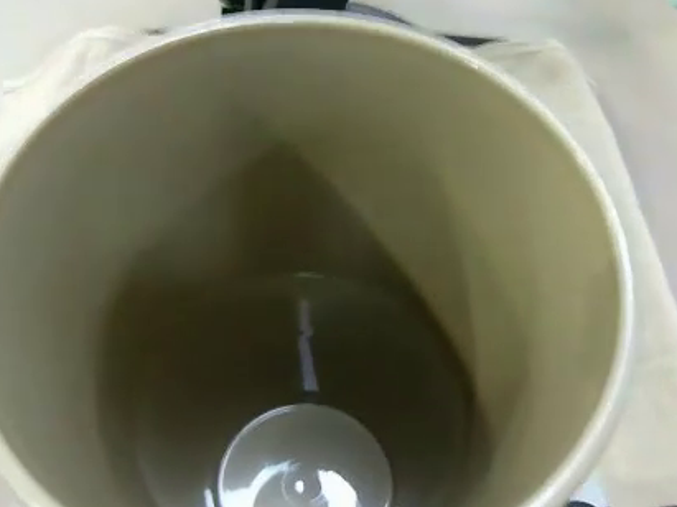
Query: Would the spot at pixel 610,147 be more than 20 in from the camera in this shot?
[A] Yes [B] No
Result: B
Query: Give me the range from the camera to the spot at pixel 434,30.
[A] 30 in [B] 15 in
Result: B
Query: What's the z-distance of the spot at pixel 493,2 from the camera?
[A] 16 in [B] 8 in [C] 33 in [D] 69 in
Result: A
Query: which of the spot at pixel 613,60 and the spot at pixel 626,440 does the camera see from farther away
[A] the spot at pixel 626,440 [B] the spot at pixel 613,60
Result: B
